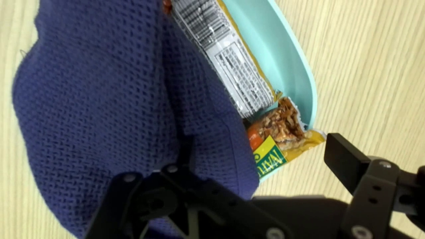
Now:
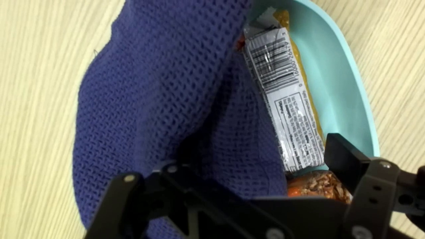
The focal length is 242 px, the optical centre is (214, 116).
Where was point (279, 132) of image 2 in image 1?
[227, 85]
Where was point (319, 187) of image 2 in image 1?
[273, 123]
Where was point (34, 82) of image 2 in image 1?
out of view
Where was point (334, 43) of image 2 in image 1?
out of view
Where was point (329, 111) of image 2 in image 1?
[266, 55]
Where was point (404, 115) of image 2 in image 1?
[328, 43]
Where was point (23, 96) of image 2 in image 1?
out of view
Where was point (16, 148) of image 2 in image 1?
out of view
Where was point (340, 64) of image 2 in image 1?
[263, 8]
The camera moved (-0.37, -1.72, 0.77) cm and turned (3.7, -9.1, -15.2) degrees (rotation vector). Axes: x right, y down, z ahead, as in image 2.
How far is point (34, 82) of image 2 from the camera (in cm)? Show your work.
Same point in image 1: out of view, so can't triangulate
Depth by eye ≈ 23.0 cm
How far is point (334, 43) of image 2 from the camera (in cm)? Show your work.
Same point in image 1: out of view, so can't triangulate
Depth by eye ≈ 16.5 cm
